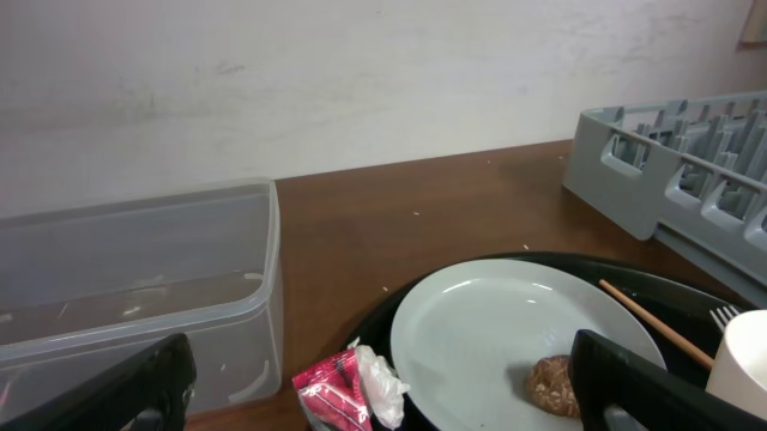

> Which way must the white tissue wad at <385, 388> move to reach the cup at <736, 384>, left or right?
right
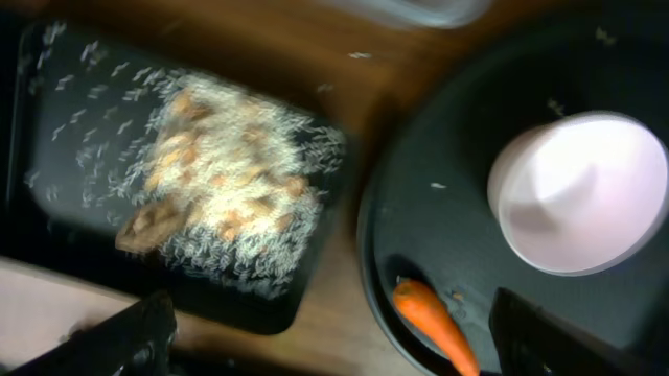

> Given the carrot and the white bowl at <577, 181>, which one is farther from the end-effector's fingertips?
the white bowl
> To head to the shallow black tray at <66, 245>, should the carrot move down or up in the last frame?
up
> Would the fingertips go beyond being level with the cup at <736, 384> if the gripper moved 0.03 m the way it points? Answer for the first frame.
no
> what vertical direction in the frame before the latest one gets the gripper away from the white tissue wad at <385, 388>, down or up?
up
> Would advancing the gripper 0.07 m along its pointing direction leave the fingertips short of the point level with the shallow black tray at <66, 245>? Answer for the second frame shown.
yes
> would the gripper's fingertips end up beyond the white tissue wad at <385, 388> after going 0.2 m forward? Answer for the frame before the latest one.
yes
